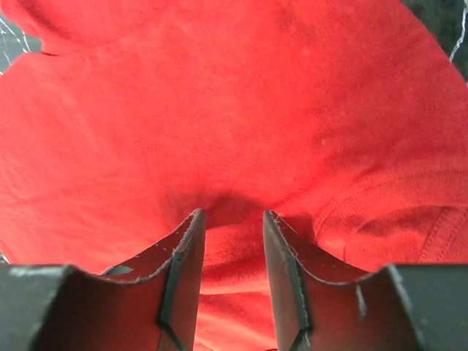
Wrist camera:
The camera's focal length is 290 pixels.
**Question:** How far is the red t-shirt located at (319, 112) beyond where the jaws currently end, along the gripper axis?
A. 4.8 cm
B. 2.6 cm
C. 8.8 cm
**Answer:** A

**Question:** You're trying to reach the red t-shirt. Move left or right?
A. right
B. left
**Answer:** A

